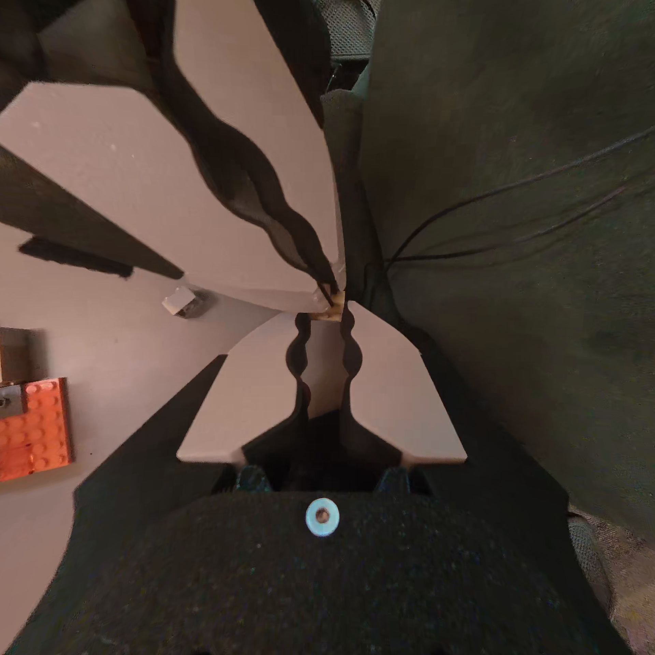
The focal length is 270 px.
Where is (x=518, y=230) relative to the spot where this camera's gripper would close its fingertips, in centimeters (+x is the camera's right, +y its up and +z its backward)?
(7.8, 3.0, 3.3)

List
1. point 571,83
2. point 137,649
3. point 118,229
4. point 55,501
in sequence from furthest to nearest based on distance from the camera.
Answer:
point 55,501 → point 571,83 → point 118,229 → point 137,649

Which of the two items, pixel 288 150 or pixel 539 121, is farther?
pixel 539 121

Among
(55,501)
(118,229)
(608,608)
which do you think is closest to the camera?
(118,229)

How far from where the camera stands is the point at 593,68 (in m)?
0.09

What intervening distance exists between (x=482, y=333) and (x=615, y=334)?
1.64 inches

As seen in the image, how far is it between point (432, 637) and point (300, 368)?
7.8cm

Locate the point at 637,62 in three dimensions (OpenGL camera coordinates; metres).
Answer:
(0.089, 0.076, -0.079)

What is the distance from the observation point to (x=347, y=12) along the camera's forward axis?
9.97 inches

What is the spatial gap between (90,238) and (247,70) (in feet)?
0.18

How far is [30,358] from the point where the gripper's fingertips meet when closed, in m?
0.17

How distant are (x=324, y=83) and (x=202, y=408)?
0.771ft

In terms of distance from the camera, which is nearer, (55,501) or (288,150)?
(288,150)

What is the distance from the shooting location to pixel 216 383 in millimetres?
81

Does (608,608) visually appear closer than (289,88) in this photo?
No

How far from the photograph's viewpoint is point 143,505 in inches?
2.10

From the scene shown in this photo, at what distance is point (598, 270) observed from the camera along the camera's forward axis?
0.313 ft

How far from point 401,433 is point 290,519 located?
0.03 m

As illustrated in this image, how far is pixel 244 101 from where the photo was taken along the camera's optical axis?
7.0 centimetres

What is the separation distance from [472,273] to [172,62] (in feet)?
0.40

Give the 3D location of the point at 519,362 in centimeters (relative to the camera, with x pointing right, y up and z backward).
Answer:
(8.2, -1.5, -11.7)

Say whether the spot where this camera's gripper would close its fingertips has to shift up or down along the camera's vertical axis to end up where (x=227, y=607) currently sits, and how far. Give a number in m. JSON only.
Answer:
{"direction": "down", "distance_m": 0.049}

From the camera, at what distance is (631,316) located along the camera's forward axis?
91 millimetres

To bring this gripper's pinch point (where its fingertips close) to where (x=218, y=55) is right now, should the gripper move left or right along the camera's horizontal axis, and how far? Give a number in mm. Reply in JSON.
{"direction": "left", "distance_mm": 24}

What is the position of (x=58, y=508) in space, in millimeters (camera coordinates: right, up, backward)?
(-148, -99, -150)

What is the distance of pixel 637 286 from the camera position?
8.9 centimetres

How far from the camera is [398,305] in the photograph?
0.16m
